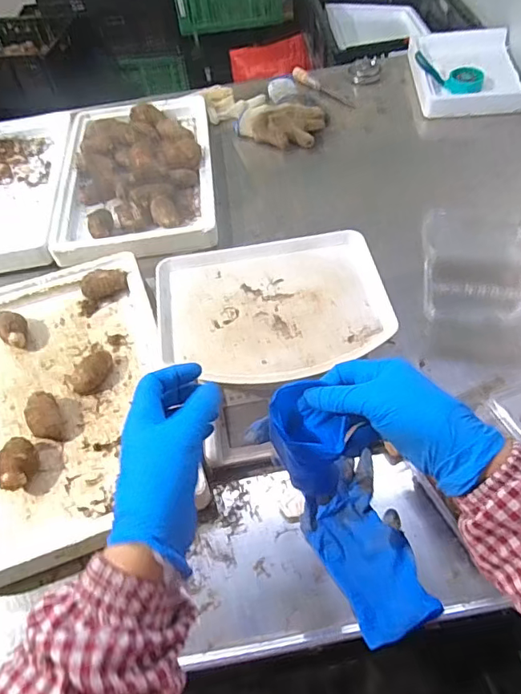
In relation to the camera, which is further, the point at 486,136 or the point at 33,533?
the point at 486,136

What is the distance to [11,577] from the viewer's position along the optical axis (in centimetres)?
57.0

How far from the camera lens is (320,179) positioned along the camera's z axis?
104.1 centimetres

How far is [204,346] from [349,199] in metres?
0.532

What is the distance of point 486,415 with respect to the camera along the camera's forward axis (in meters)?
0.620

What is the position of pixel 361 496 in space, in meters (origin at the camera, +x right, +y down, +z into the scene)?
(0.122, 0.182, 0.610)

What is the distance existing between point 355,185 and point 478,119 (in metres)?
0.377

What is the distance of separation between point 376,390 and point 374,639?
12.30 inches

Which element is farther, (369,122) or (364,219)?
(369,122)

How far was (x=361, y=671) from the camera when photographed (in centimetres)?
111.6

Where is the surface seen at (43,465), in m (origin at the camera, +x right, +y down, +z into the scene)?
(-0.284, 0.155, 0.658)

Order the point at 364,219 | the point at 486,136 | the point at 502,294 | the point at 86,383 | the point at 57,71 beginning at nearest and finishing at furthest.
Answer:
the point at 86,383 < the point at 502,294 < the point at 364,219 < the point at 486,136 < the point at 57,71

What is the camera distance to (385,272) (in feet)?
2.734

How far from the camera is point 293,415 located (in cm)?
40.1

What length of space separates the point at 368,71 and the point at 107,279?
902 mm

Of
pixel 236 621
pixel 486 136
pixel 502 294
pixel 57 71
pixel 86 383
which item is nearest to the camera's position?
pixel 236 621

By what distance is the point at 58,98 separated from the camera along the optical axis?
2.392 meters

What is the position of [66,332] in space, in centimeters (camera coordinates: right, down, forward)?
(-31.2, -2.4, 80.9)

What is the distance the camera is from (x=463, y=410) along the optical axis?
1.129ft

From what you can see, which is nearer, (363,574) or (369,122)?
(363,574)

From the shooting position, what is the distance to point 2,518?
627mm

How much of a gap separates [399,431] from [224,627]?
34.6 centimetres

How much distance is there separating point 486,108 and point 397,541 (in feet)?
3.201
